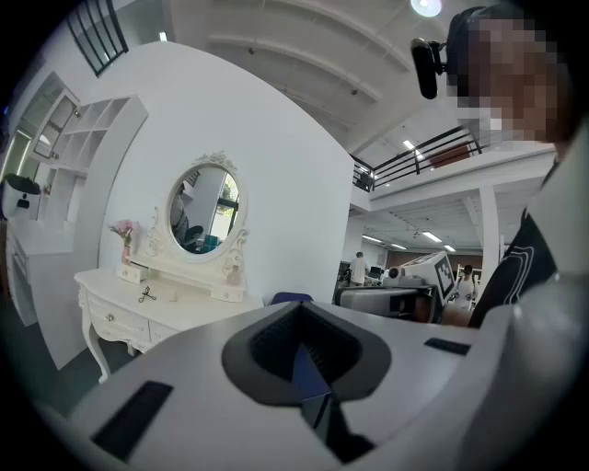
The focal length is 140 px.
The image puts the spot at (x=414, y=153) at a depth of 2218 millimeters.
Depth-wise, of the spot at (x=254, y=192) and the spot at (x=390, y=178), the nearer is the spot at (x=254, y=192).
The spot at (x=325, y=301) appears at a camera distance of 1037 millimeters.
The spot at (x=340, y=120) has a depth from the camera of 3927 millimeters.
